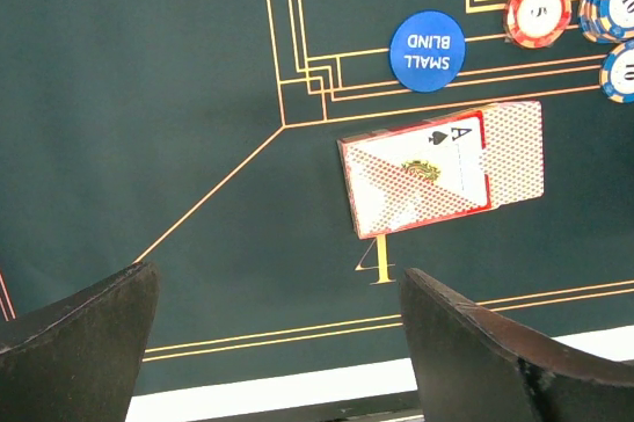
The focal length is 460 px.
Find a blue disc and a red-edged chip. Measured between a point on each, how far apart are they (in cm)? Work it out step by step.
Blue disc: at (429, 45), depth ≈ 28.6 cm
Red-edged chip: at (540, 7), depth ≈ 27.9 cm
Difference across the image ≈ 7.1 cm
Depth difference = 28.6 - 27.9 = 0.7 cm
Distance = √(difference across the image² + depth difference²) = √(7.1² + 0.7²) = 7.1 cm
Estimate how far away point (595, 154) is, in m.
0.32
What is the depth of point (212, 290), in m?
0.33
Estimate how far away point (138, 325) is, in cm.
13.4
